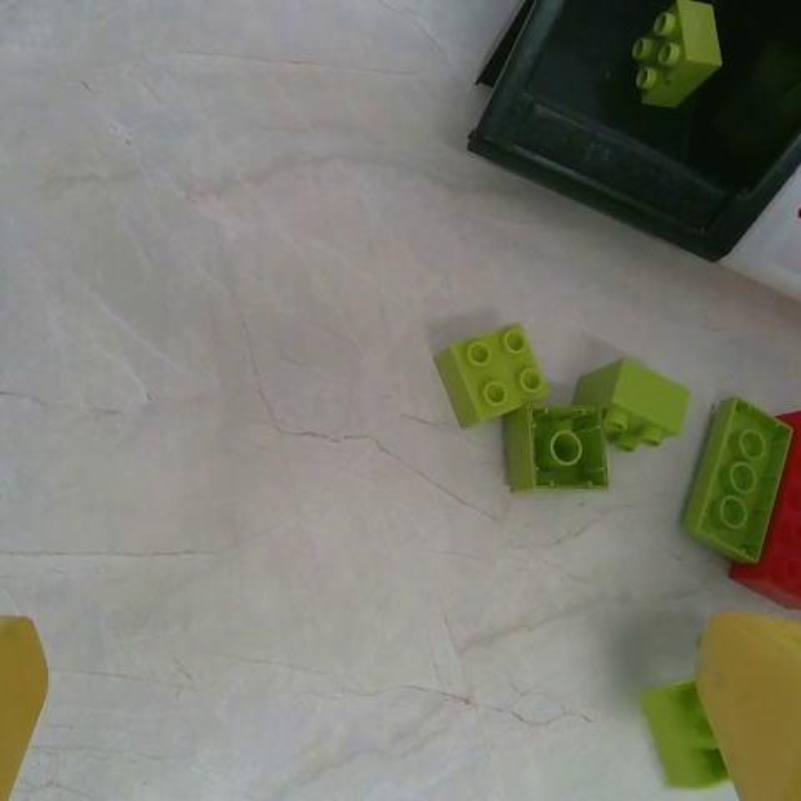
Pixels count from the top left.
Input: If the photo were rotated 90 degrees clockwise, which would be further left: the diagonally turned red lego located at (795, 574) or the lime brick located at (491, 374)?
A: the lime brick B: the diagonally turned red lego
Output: B
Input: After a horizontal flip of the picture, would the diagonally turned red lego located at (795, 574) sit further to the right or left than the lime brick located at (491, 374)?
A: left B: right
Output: A
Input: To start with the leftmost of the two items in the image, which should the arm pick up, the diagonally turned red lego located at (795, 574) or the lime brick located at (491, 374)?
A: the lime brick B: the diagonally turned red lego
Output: A
